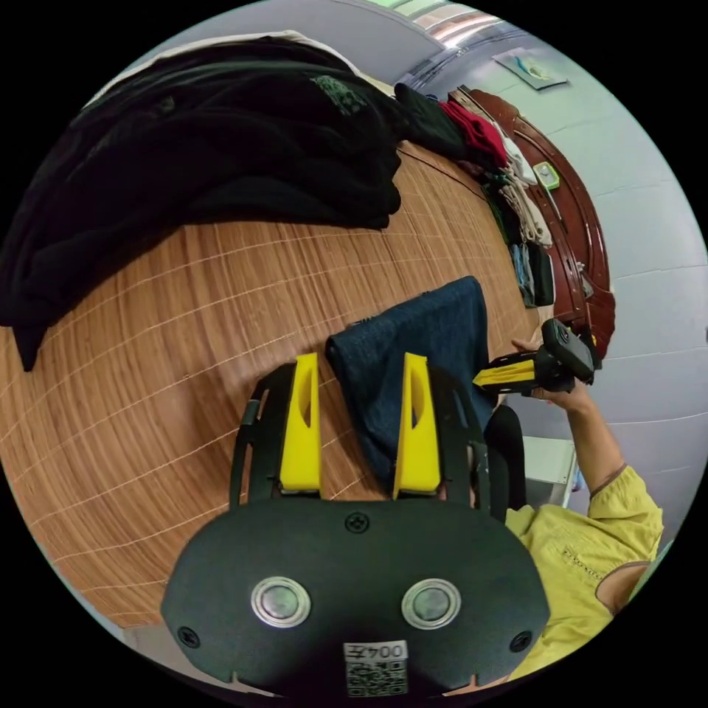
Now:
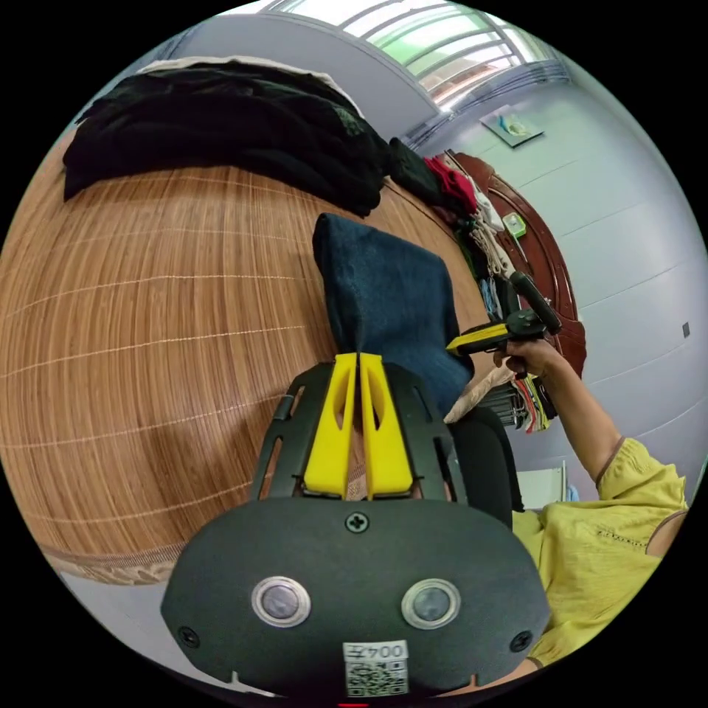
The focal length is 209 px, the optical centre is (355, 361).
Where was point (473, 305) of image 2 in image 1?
[503, 285]
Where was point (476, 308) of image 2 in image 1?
[506, 287]
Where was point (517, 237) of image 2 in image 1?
[550, 189]
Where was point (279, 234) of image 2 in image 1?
[282, 332]
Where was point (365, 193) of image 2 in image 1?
[380, 205]
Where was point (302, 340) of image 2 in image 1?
[336, 453]
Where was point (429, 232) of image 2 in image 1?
[457, 205]
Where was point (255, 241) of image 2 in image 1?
[258, 360]
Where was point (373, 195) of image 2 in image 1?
[391, 201]
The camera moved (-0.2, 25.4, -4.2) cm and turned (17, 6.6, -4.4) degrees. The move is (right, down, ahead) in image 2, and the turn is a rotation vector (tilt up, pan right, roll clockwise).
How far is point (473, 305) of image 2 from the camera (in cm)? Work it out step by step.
In image 1: (503, 285)
Lens distortion: too large to triangulate
Depth ≈ 97.1 cm
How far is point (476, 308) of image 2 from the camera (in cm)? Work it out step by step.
In image 1: (506, 287)
Lens distortion: too large to triangulate
Depth ≈ 99.7 cm
